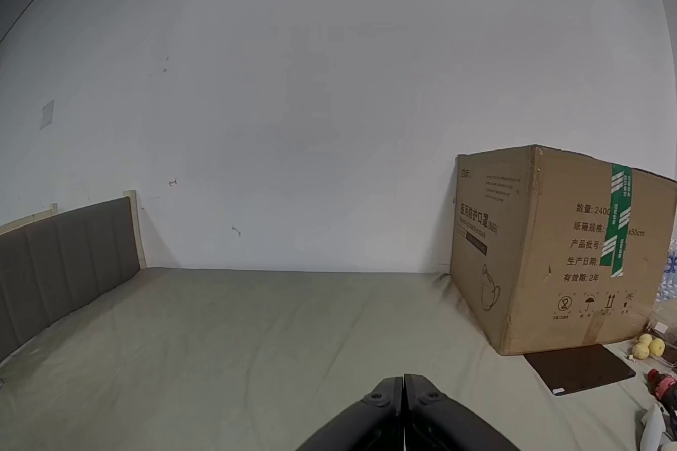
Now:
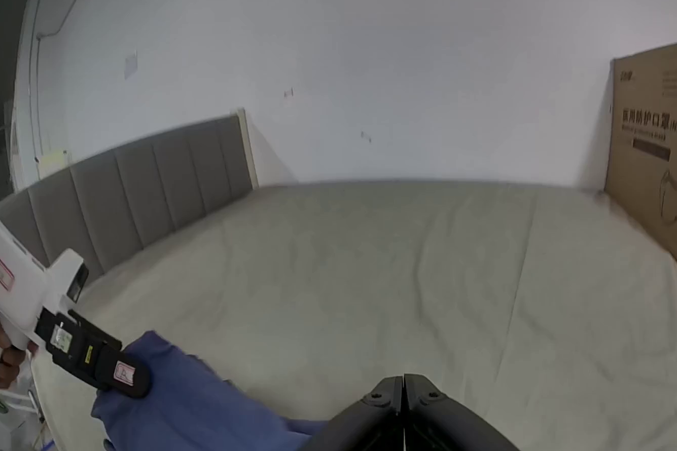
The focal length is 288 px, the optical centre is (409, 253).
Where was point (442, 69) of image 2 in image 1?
[302, 170]
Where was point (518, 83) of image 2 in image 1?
[367, 183]
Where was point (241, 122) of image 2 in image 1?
[132, 204]
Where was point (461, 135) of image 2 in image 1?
[317, 230]
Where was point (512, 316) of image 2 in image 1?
[312, 406]
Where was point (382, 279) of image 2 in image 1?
[226, 375]
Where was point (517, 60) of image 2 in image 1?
[368, 161]
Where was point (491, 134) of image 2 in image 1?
[343, 229]
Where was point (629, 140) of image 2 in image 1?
[464, 231]
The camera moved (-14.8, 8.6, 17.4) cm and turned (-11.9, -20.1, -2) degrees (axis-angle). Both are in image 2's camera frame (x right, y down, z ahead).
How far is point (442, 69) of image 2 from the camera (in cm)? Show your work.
Same point in image 1: (302, 170)
Lens distortion: too large to triangulate
Depth by eye ≈ 87.1 cm
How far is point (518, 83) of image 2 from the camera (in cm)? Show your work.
Same point in image 1: (367, 183)
Lens distortion: too large to triangulate
Depth by eye ≈ 83.7 cm
